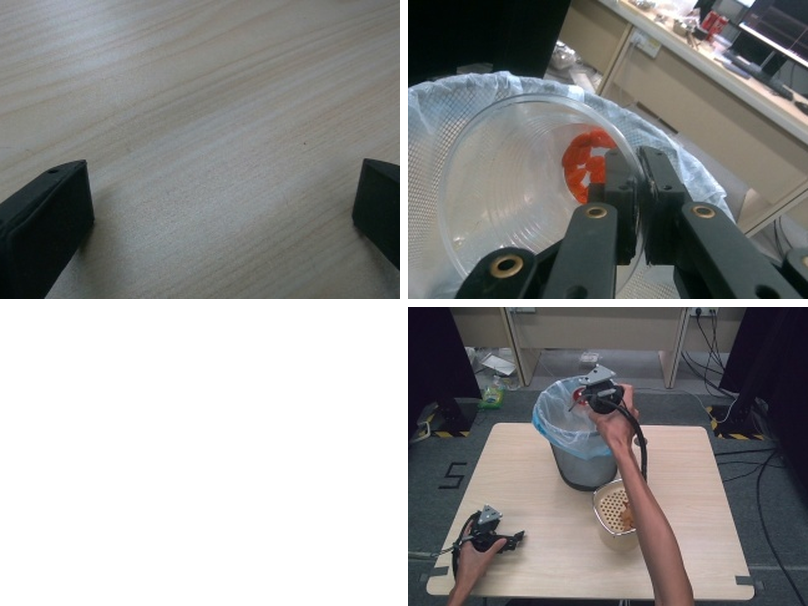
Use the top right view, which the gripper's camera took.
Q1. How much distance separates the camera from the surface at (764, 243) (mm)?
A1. ~1642 millimeters

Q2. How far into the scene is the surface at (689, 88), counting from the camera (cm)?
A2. ~137.1 centimeters

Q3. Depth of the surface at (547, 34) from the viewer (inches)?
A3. ~43.3 inches

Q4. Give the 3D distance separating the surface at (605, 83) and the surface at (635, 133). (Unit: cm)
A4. ~141.9 centimeters

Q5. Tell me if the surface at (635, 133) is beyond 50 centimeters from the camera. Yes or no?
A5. no

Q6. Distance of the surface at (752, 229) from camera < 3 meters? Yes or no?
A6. yes

